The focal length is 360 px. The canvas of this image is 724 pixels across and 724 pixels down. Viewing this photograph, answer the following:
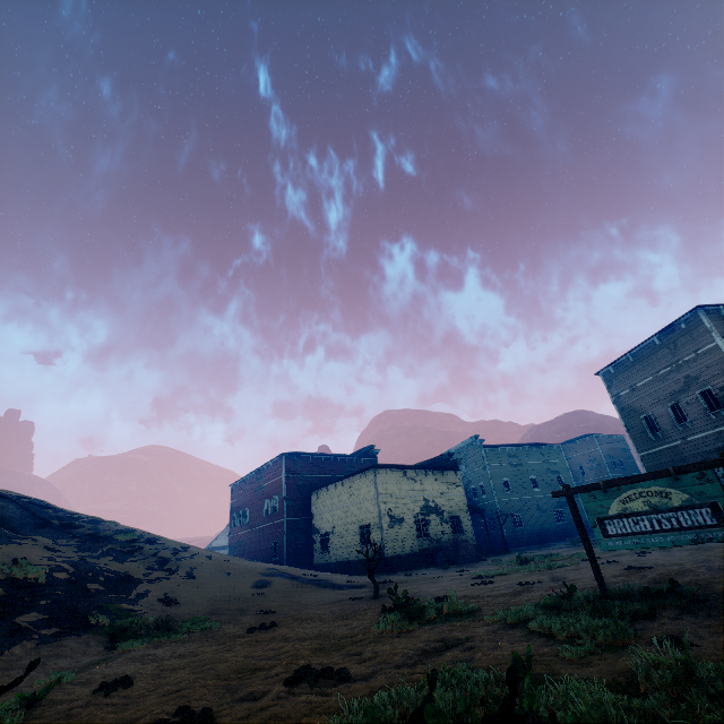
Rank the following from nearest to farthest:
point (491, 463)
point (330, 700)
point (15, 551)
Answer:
1. point (330, 700)
2. point (15, 551)
3. point (491, 463)

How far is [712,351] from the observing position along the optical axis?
19172 millimetres

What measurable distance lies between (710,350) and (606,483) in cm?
1805

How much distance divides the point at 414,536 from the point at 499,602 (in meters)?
20.0

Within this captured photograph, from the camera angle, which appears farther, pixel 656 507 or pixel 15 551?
pixel 15 551

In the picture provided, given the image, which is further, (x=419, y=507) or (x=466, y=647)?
(x=419, y=507)

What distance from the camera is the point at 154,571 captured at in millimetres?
15828

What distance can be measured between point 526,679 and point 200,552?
20.8m

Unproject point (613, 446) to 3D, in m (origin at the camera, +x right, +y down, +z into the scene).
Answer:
(39.74, 13.31, 57.16)

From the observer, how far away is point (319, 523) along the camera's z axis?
3266 centimetres

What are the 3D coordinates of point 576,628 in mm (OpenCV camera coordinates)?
(3171, 3941, 5355)

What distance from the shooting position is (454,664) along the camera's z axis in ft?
16.0

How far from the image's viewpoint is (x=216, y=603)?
44.0ft

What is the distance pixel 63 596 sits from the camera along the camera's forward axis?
11094mm

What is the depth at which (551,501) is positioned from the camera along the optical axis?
43750 millimetres

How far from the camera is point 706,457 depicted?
19734 mm

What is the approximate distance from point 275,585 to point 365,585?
157 inches

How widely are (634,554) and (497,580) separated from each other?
698 centimetres

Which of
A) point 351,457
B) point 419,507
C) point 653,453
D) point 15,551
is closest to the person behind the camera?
point 15,551

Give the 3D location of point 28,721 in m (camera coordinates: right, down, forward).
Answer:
(-4.36, 4.70, 4.74)

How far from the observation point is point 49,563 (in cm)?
1246

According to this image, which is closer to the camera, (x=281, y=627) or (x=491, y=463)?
(x=281, y=627)

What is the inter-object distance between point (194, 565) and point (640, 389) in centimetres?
2802
